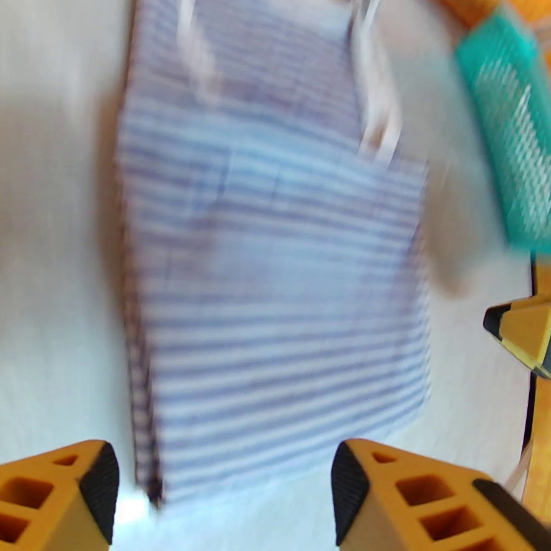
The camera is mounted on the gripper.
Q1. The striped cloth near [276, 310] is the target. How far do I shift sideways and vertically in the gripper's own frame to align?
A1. Right 43 millimeters and down 47 millimeters.

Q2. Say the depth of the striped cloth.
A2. ~216 millimeters.

